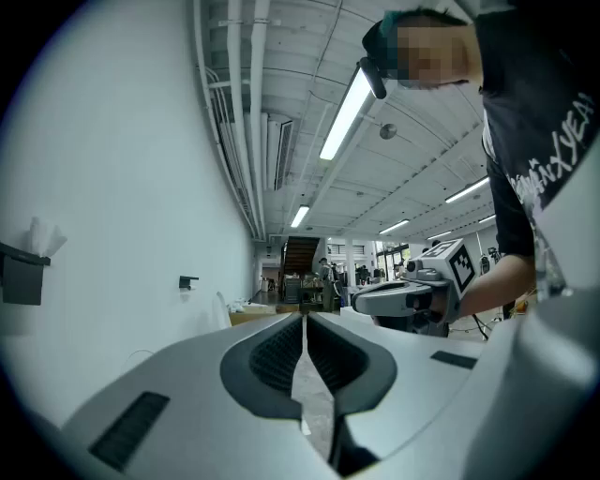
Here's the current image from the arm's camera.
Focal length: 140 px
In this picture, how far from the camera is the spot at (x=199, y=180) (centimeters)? 116 centimeters
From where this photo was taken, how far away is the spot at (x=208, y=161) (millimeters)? 1272 millimeters
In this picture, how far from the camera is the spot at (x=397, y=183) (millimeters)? 2618 millimeters
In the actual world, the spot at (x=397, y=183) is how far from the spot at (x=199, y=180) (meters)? 3.48 meters
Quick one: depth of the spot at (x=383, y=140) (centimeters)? 165 centimeters
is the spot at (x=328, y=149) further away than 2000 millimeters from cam No
